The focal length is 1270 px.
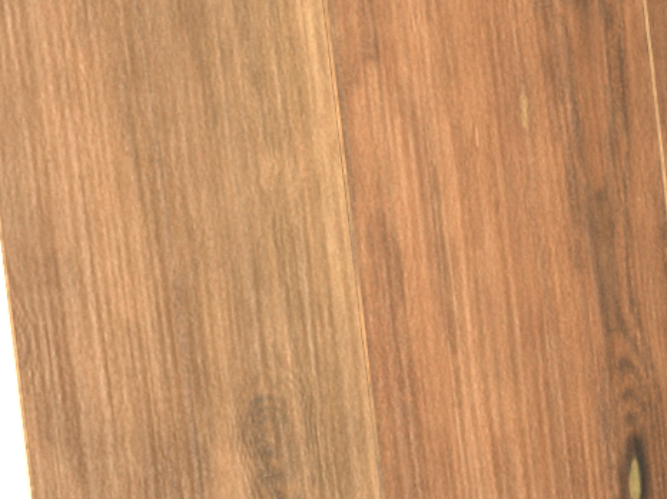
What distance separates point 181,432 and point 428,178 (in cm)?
31

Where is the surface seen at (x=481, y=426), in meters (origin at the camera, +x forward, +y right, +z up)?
(1.16, 0.14, -0.16)

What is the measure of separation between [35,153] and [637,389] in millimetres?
586

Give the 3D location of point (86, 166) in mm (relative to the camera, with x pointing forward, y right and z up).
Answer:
(1117, -213, 72)

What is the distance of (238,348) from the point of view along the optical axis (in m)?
1.14

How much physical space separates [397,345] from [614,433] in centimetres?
22

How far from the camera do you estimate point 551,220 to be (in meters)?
1.16

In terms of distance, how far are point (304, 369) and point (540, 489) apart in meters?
0.25

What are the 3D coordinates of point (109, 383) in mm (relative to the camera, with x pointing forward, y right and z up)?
(1126, -193, -116)

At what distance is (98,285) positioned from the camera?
3.68 feet

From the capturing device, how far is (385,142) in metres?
1.14

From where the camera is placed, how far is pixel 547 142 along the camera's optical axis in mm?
1161

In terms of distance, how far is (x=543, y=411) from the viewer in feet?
3.84

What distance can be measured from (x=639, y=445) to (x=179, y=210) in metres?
0.48

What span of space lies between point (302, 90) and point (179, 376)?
10.8 inches

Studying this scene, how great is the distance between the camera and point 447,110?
1.15 m

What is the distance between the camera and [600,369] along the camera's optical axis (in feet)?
3.85

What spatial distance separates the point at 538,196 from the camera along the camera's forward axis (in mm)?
1162
